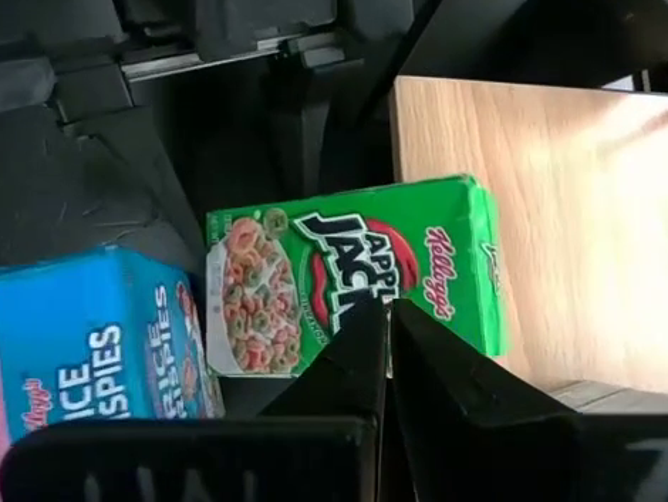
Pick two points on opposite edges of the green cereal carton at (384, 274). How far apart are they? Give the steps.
Actual size ~ 12.1 cm
Endpoints: (208, 292), (496, 263)
Size in the image = sqrt((496 - 208)**2 + (292 - 263)**2) = 289 px
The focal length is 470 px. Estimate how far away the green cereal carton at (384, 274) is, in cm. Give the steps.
Depth = focal length * actual size / size in the image = 470 * 12.1 / 289 = 19.7 cm
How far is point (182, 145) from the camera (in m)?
0.249
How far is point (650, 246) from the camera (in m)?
0.258
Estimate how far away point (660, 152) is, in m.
0.270
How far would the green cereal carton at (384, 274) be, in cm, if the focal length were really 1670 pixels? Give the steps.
Depth = focal length * actual size / size in the image = 1670 * 12.1 / 289 = 69.9 cm
